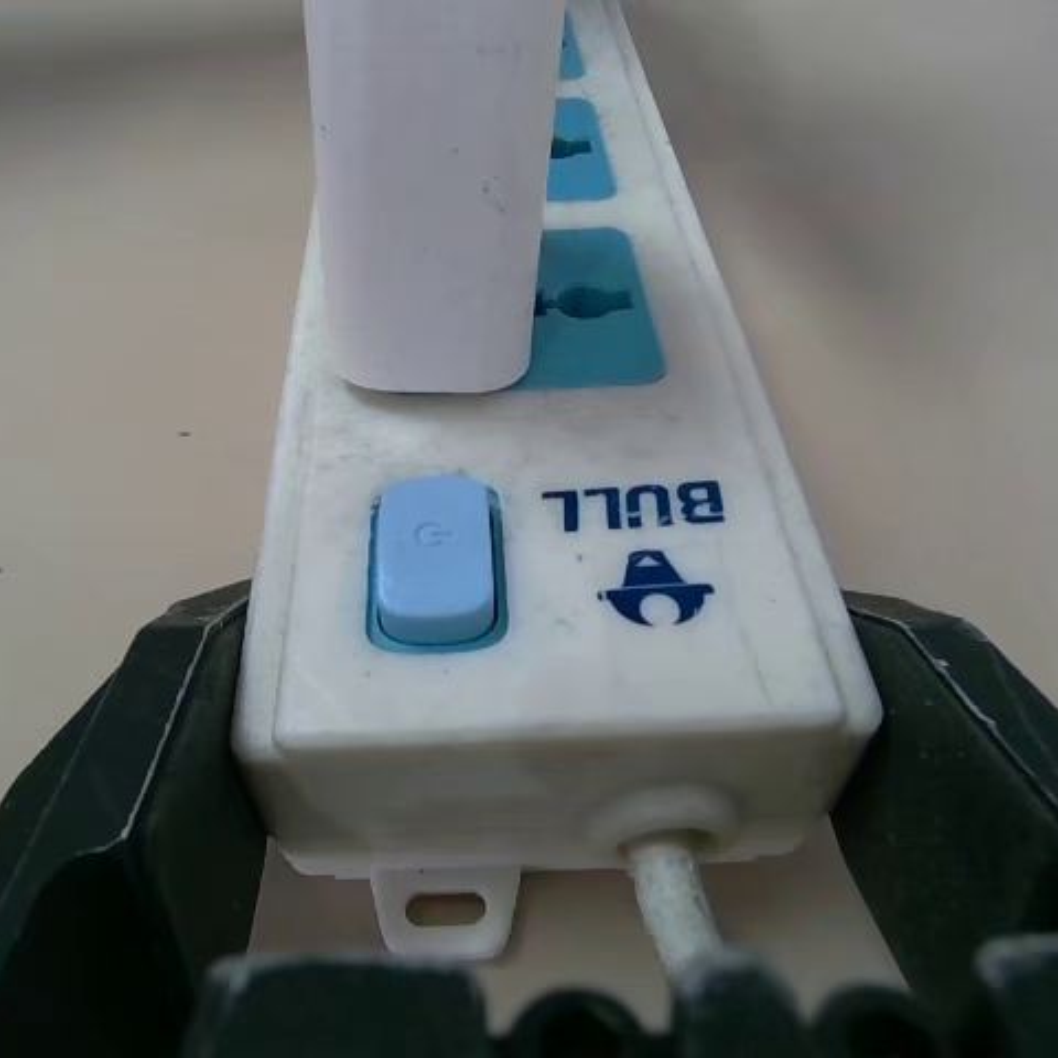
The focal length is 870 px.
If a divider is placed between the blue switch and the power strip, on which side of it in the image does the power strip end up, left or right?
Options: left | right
right
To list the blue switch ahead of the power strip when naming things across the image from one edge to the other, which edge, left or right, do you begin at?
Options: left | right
left
